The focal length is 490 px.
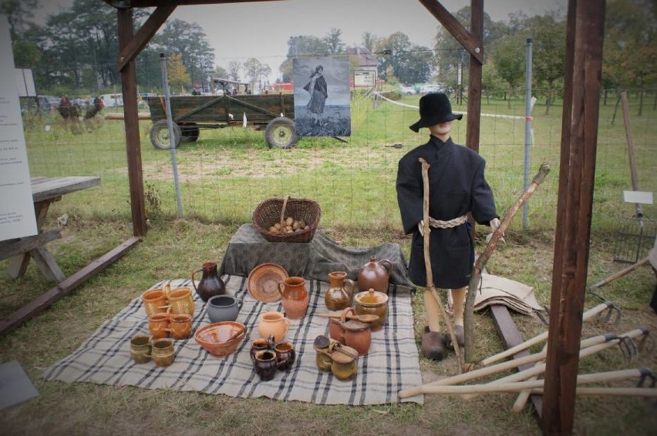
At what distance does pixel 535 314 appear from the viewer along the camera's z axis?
4.04 metres

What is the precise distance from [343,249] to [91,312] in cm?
243

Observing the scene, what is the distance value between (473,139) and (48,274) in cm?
445

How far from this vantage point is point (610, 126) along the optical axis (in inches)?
217

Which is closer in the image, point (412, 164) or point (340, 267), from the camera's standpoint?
point (412, 164)

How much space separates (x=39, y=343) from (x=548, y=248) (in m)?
5.07

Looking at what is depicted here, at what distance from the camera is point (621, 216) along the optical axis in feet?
16.7

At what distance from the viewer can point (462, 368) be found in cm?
310

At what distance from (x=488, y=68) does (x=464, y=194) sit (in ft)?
11.9

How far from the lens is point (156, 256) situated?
5559mm

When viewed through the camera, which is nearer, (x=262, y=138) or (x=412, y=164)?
(x=412, y=164)

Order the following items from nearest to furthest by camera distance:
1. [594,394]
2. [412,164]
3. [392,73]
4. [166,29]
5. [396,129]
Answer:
[594,394], [412,164], [392,73], [166,29], [396,129]

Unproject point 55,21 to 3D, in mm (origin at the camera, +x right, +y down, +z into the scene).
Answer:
(-3481, -2499, 6215)

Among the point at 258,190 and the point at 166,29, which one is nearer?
the point at 258,190

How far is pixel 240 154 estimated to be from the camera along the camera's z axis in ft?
30.6

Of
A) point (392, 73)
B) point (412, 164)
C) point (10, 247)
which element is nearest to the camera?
point (412, 164)

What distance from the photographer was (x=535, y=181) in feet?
9.14

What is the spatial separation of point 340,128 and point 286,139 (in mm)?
2327

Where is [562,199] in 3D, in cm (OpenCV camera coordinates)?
(104, -8, 217)

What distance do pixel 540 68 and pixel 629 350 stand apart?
4.60 metres

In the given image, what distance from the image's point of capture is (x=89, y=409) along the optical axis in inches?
114

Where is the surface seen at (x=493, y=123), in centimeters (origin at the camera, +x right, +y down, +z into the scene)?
(430, -246, 1273)

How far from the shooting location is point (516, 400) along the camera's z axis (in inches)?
110
